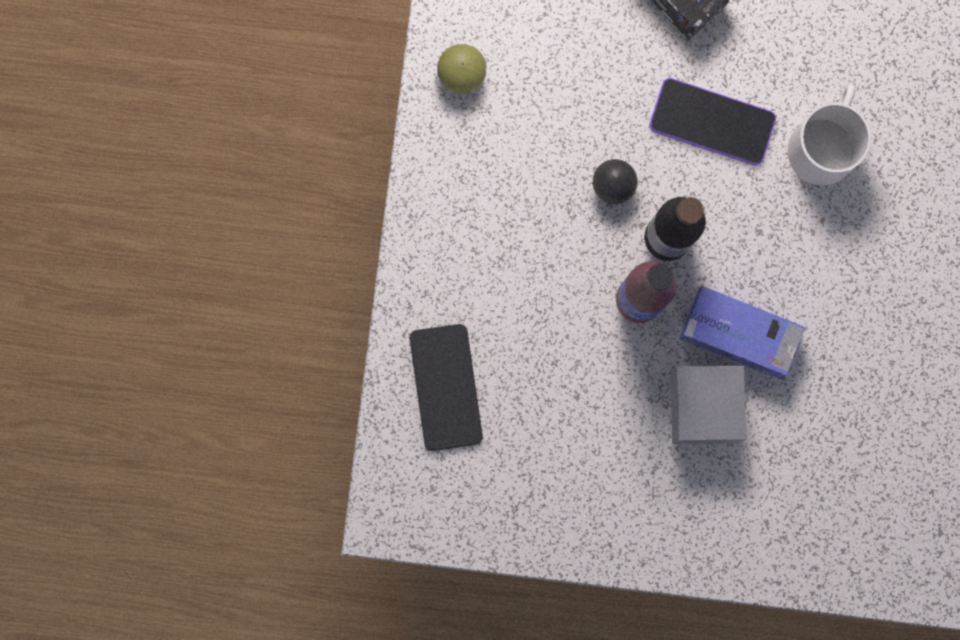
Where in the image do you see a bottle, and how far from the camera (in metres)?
(675, 228), 2.951 metres

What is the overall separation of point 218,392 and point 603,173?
3.017ft

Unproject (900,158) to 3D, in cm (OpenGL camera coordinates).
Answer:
(53.1, 20.4, -314.8)

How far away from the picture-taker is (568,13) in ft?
10.336

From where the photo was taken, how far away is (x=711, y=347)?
3.074 meters

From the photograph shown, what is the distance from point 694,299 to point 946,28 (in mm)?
477

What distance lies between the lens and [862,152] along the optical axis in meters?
3.071

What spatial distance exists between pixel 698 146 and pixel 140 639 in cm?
119.6

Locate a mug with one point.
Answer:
(829, 141)

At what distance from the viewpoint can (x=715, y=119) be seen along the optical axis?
3.135 m

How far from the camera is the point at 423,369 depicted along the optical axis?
3.086 m

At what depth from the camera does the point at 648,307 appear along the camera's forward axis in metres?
2.967

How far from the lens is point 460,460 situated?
3084 mm

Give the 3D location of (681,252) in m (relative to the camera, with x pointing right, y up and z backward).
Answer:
(0.246, 0.083, -3.047)

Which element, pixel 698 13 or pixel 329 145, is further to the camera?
pixel 329 145

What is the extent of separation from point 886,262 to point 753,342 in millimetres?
213

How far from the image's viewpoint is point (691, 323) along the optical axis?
10.050 feet

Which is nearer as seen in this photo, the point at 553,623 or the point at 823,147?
the point at 823,147
